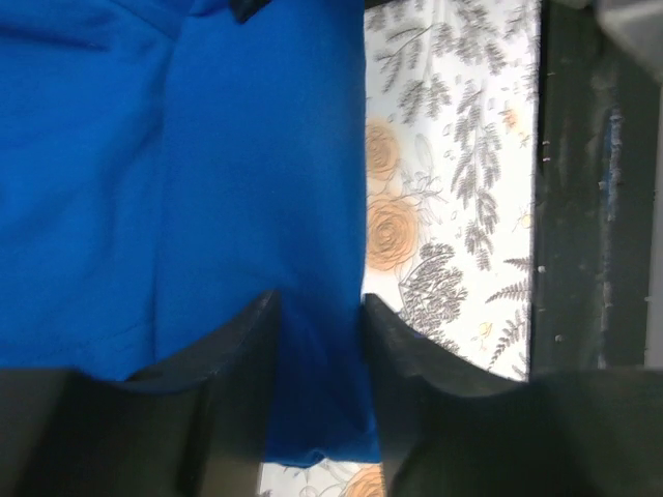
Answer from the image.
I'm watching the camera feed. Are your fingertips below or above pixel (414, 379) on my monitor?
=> Above
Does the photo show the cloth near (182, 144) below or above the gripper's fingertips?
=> Above
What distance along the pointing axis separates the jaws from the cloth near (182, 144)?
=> Approx. 0.045m
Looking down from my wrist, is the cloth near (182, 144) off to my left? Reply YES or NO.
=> YES
